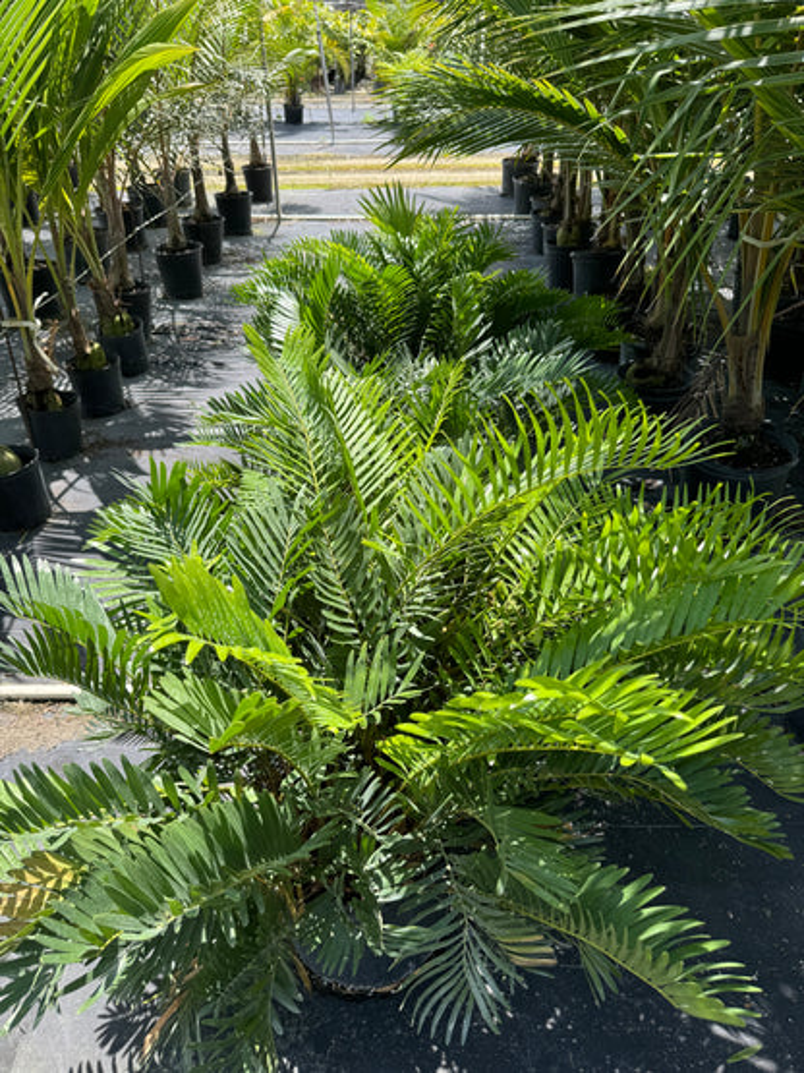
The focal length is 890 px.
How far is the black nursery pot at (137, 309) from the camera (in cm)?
559.4
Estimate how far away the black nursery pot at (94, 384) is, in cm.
460.9
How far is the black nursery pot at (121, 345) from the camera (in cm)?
514.8
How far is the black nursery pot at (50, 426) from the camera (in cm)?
409.6
